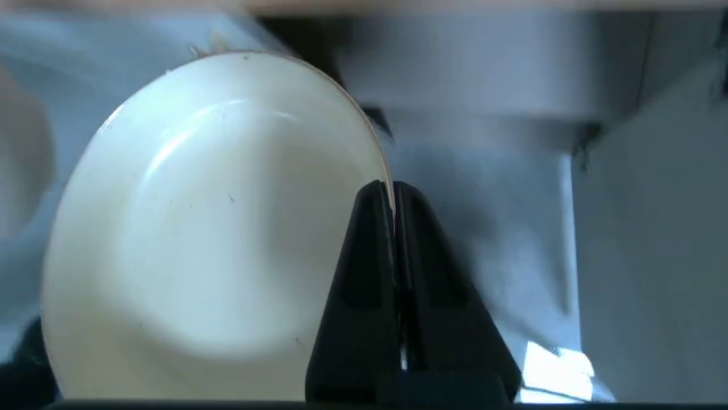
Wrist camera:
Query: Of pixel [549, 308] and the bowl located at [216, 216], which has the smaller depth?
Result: The bowl located at [216, 216] is closest.
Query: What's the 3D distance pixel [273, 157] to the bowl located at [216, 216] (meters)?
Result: Around 0.039m, point to point.
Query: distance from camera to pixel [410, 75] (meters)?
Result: Looks like 0.576m.
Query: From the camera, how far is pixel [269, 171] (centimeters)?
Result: About 17.0cm.
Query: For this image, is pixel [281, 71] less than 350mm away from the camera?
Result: Yes
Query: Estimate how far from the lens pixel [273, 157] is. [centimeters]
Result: 17.0cm, roughly.
